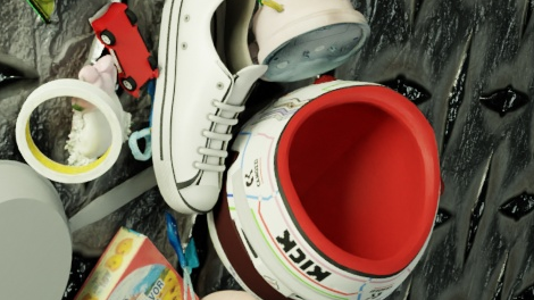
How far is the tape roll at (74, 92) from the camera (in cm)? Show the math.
Edges: (15, 131), (127, 131)
Real span ≈ 9.9 cm
Span in pixels = 127 - 15 = 112 px
Focal length ≈ 1040 px
Distance from the camera = focal length * real span / span in pixels = 1040 * 9.9 / 112 = 91.9 cm
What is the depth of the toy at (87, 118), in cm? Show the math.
Edges: (109, 53), (91, 162)
Real span ≈ 10.3 cm
Span in pixels = sqrt((109 - 91)^2 + (162 - 53)^2) = 110 px
Distance from the camera = focal length * real span / span in pixels = 1040 * 10.3 / 110 = 97.4 cm
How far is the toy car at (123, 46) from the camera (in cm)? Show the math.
Edges: (104, 6), (146, 89)
Real span ≈ 8.8 cm
Span in pixels = sqrt((146 - 104)^2 + (89 - 6)^2) = 93 px
Distance from the camera = focal length * real span / span in pixels = 1040 * 8.8 / 93 = 98.4 cm
